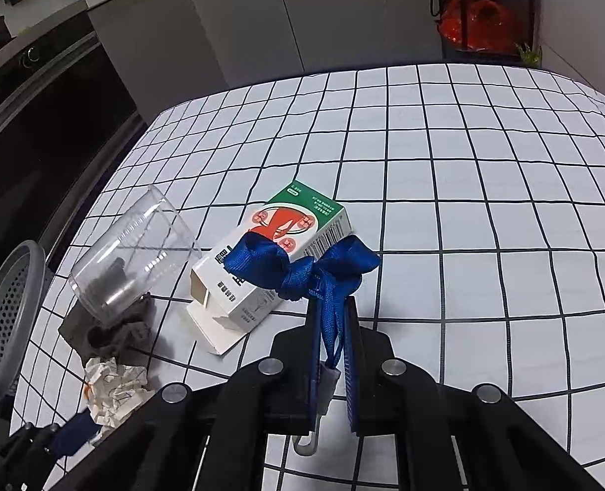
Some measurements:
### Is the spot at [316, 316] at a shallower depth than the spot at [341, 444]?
Yes

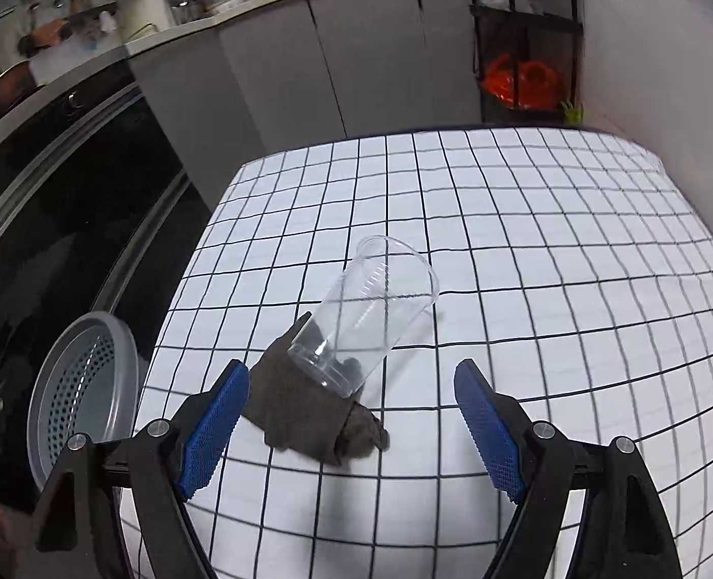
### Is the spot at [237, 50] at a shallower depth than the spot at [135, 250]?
No

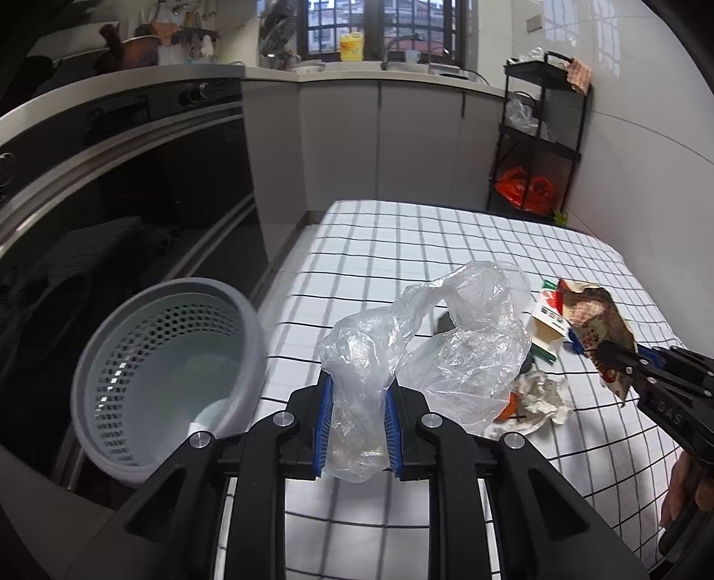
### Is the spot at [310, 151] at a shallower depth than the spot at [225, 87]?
No

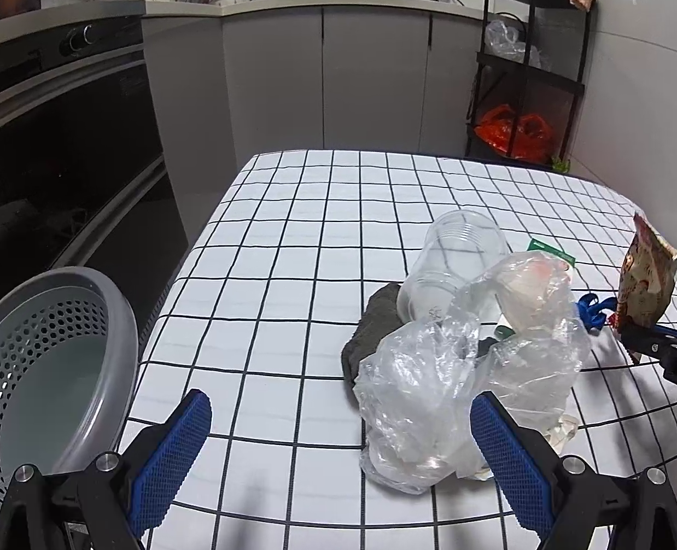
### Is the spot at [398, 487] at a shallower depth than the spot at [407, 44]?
Yes

